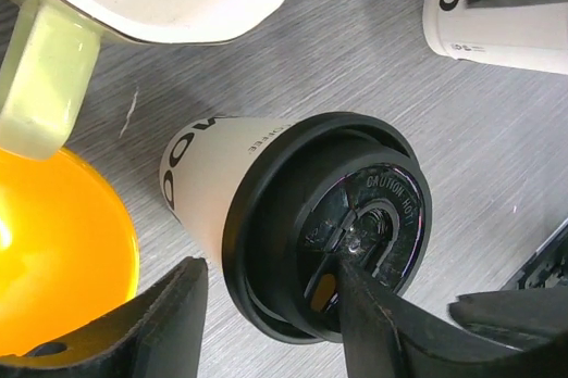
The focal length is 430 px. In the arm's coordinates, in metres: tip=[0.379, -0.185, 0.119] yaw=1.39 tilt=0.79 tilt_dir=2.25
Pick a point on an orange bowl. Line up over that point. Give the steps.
Orange bowl: pixel (36, 255)
Where the gripper would land: (271, 266)
Error right in the image ≈ -0.067 m
Error up in the image ≈ -0.008 m, after correcting for the viewing angle (in raw pixels, the point is above the landing spot)
Image right, in the arm's axes = (cos(yaw), sin(yaw)) = (cos(1.39), sin(1.39)) = (0.180, 0.984)
Image up, in the arm's axes = (-sin(yaw), cos(yaw)) = (-0.984, 0.180)
Move = error right · image right + error up · image up = -0.067 · (0.180, 0.984) + (-0.008) · (-0.984, 0.180) = (-0.004, -0.067) m
Target = tip + move = (0.379, -0.185) + (-0.004, -0.067) = (0.375, -0.252) m
Distance to move = √((-0.004)² + (-0.067)²) = 0.067 m
Lined up to begin with (within 0.02 m)? 0.067 ≥ 0.02, so no
